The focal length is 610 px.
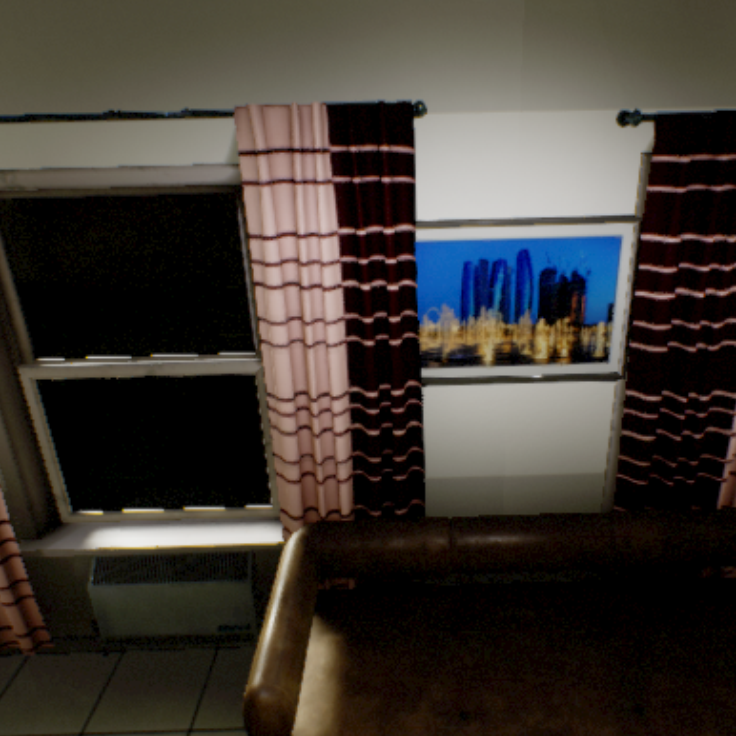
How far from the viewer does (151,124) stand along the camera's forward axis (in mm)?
2377

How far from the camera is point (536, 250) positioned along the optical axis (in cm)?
246

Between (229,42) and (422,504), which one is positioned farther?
(422,504)

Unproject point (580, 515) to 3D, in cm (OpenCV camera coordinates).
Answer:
(94, 65, 261)

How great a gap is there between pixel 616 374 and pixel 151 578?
242cm

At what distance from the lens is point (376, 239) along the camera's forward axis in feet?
7.77

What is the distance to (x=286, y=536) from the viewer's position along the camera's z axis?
2.88m

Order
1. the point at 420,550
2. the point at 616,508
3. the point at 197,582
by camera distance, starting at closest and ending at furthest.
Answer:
the point at 420,550
the point at 616,508
the point at 197,582

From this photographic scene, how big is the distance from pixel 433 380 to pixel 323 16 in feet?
4.81

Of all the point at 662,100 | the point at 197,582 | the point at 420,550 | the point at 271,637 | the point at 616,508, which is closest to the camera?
the point at 271,637

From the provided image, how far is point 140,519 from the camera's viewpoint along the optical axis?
3.18m

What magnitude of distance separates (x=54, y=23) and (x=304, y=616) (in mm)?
2317

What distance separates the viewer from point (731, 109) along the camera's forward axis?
2238mm

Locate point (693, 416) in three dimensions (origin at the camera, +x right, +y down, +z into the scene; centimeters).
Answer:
(142, 21, 255)

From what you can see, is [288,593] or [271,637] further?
[288,593]

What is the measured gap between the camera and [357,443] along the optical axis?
2688 millimetres

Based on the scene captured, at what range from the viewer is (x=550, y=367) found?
2.65 meters

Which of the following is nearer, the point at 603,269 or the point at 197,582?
the point at 603,269

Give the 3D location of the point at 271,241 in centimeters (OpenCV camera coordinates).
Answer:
(-35, -47, 231)

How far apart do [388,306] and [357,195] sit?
43 centimetres

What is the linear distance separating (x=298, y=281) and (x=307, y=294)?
3.7 inches

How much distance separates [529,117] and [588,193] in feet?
1.25

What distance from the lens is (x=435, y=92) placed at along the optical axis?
89.6 inches
